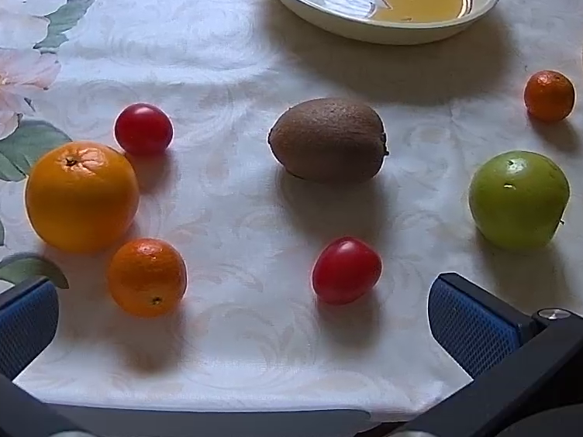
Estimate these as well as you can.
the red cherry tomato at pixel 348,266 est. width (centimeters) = 3.2
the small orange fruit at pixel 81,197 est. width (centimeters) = 5.5
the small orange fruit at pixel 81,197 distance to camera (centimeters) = 25.8
